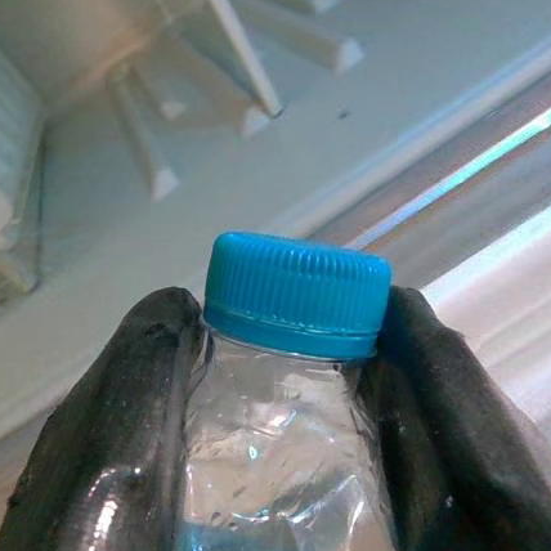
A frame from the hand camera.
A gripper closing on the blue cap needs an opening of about 1.7 cm.
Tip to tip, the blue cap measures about 2.9 cm.
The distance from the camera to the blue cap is 8.0 cm.
